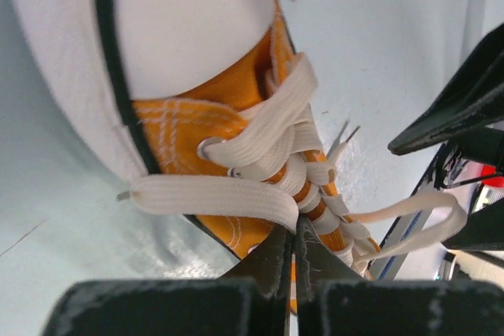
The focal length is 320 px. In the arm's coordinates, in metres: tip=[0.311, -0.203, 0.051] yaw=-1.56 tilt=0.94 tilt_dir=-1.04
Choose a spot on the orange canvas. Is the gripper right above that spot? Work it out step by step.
Orange canvas: at (180, 124)
Going straight down, the gripper lands at: (230, 188)
Offset right in the image ≈ -0.047 m
Offset up in the image ≈ 0.057 m
Image right, in the arm's axes = (cos(yaw), sin(yaw)) = (cos(-1.56), sin(-1.56)) = (0.011, -1.000)
Image up, in the arm's axes = (-sin(yaw), cos(yaw)) = (1.000, 0.011)
Move = offset right · image right + offset up · image up = -0.047 · (0.011, -1.000) + 0.057 · (1.000, 0.011) = (0.056, 0.048) m
New position = tip + move = (0.311, -0.203) + (0.056, 0.048) = (0.367, -0.155) m
Length of the move = √(0.056² + 0.048²) = 0.074 m
Lined up (within 0.02 m)? 0.074 ≥ 0.02, so no
